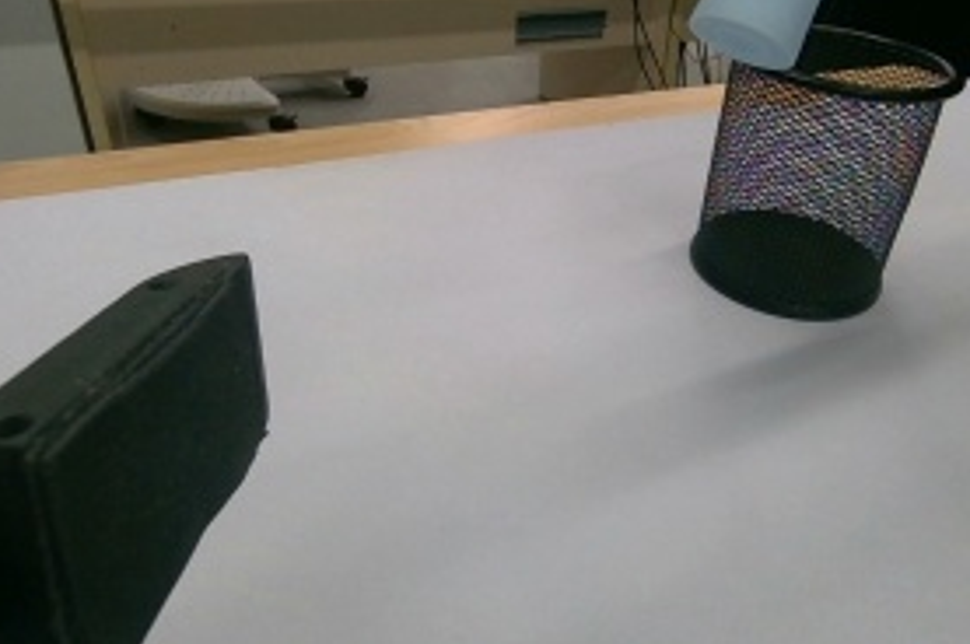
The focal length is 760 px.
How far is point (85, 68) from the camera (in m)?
1.227
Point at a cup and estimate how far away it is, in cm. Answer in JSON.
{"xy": [828, 120], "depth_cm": 26.5}
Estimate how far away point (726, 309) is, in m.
0.306
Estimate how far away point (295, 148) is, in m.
0.461
